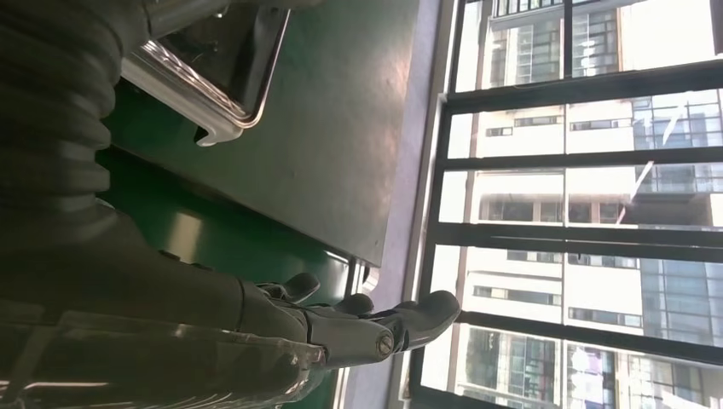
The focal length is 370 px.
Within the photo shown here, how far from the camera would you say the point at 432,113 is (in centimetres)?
217.8

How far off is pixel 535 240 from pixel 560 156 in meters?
0.485

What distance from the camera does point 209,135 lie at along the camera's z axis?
255 mm

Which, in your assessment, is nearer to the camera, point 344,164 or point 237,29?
point 237,29

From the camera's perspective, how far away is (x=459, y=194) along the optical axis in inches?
87.11

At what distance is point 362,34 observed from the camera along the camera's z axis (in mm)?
533

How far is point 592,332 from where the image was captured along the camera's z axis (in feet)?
5.944

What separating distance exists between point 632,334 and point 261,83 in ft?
7.036

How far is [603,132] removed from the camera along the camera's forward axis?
193.2 centimetres

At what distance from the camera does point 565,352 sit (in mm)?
1848

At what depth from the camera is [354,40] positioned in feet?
1.678

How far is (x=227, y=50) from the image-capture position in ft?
0.769

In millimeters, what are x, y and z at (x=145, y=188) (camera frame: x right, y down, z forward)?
(-172, -17, 292)

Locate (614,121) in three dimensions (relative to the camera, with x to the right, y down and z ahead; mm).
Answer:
(1346, -466, 1925)

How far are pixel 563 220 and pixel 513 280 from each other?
416mm

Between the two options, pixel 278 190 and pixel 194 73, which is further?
pixel 278 190

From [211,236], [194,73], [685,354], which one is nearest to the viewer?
[194,73]

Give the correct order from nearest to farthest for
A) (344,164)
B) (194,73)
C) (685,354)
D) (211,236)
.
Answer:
(194,73) < (211,236) < (344,164) < (685,354)

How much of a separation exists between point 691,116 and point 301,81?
218.5cm

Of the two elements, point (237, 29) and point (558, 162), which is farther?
point (558, 162)

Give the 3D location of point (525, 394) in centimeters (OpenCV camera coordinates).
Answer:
(85.6, 95.6, 188.2)

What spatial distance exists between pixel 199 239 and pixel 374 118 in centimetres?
32.7

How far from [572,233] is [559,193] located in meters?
0.221
